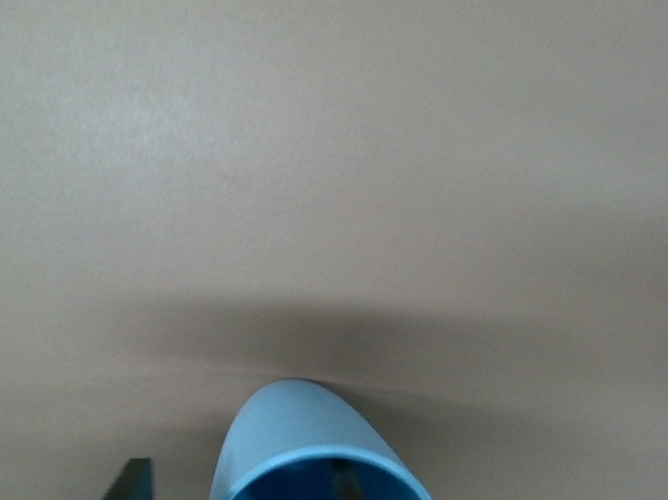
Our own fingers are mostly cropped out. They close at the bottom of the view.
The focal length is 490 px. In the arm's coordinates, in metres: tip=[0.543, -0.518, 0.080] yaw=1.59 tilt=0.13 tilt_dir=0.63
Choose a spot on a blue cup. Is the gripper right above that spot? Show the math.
Blue cup: pixel (310, 495)
Where the gripper would land: (238, 448)
Gap right in the picture ~ 0.034 m
Gap up in the picture ~ -0.047 m
Picture right, in the arm's axes = (cos(yaw), sin(yaw)) = (cos(1.59), sin(1.59)) = (-0.019, 1.000)
Picture up, in the arm's axes = (-sin(yaw), cos(yaw)) = (-1.000, -0.019)
Move = gap right * picture right + gap up * picture up = 0.034 * (-0.019, 1.000) + (-0.047) * (-1.000, -0.019) = (0.046, 0.035) m
Goal = tip + move = (0.543, -0.518) + (0.046, 0.035) = (0.589, -0.483) m
Length of the move = sqrt(0.046**2 + 0.035**2) = 0.058 m
Lined up (within 0.02 m)? 0.058 >= 0.02, so no
